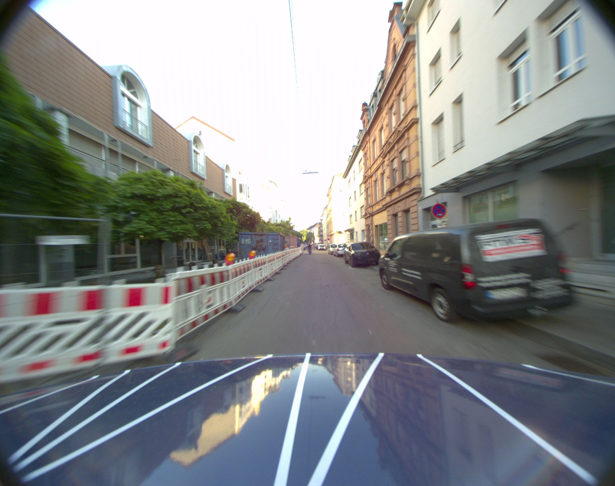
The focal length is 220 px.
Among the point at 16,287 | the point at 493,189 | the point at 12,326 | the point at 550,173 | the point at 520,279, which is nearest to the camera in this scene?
the point at 12,326

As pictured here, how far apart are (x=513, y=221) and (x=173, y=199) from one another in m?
11.1

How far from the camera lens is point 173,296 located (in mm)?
3242

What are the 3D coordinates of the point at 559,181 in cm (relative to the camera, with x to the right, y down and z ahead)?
(600, -151, 516)

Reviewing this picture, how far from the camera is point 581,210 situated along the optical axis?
5.10 m

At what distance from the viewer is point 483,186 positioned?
7.02 meters

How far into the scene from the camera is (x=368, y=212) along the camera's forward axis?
72.7 feet

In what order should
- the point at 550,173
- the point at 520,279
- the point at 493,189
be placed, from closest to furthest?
the point at 520,279, the point at 550,173, the point at 493,189

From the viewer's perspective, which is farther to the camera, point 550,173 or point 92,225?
point 550,173

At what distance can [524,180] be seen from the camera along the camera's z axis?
5630mm

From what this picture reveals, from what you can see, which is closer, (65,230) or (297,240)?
(65,230)

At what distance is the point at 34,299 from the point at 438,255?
12.7m

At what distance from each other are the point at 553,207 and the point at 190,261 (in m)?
25.0

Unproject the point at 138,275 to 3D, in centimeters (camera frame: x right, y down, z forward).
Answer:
(-1027, 183, 1304)

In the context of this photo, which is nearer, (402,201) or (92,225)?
(92,225)

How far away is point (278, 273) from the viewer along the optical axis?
11752 millimetres

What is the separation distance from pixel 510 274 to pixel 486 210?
6.34 m

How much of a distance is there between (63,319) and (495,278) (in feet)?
18.7

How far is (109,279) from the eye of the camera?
11.9 meters

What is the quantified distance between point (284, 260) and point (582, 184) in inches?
530

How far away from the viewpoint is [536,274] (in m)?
3.28

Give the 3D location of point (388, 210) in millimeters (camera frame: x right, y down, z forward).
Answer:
(5944, -2606, 16193)

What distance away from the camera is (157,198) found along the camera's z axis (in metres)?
7.44
